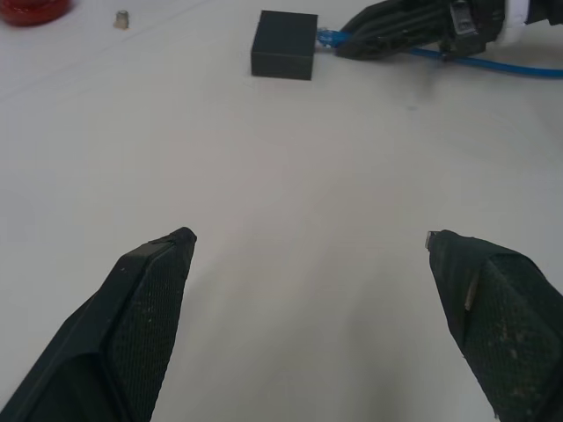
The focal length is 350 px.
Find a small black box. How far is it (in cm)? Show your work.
Location: (286, 35)
Edges: (254, 42), (314, 47)
Size in pixels = √((314 - 254)² + (47 - 42)²) = 60 px
Actual size ≈ 4.3 cm
Depth = focal length × actual size / size in pixels = 350 × 4.3 / 60 = 25.1 cm
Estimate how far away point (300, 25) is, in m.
0.257
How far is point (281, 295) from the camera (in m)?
0.144
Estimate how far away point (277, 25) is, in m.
0.256
